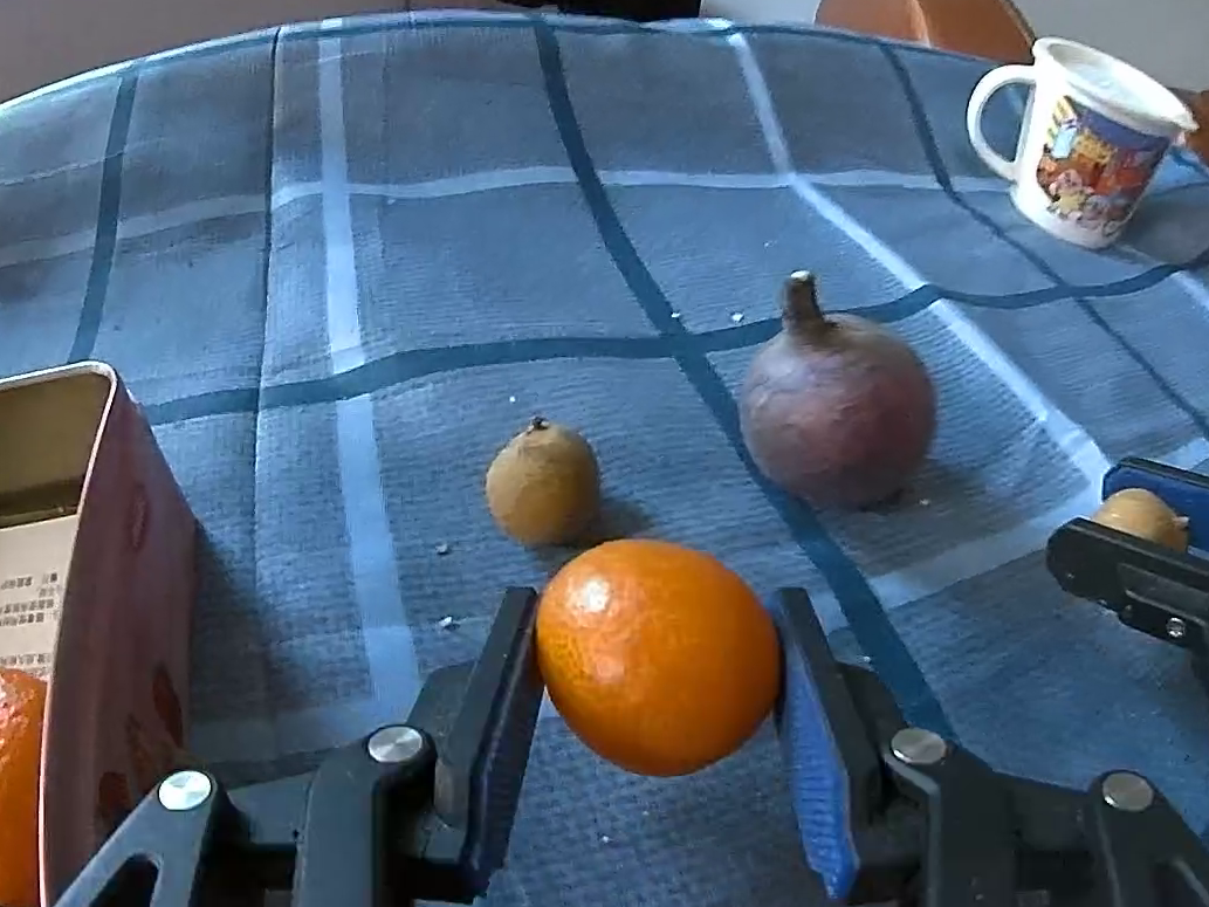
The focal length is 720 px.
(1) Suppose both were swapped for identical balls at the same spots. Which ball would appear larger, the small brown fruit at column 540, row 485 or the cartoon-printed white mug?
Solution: the small brown fruit
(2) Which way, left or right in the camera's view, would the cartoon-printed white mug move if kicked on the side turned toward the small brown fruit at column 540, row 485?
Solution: right
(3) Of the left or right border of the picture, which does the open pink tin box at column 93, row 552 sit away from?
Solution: right
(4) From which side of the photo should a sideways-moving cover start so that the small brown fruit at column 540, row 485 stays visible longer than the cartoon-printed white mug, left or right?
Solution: right
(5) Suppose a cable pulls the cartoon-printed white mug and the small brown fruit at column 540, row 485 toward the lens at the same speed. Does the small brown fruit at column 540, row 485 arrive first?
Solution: yes
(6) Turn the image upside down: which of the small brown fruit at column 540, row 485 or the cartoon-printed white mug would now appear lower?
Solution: the cartoon-printed white mug
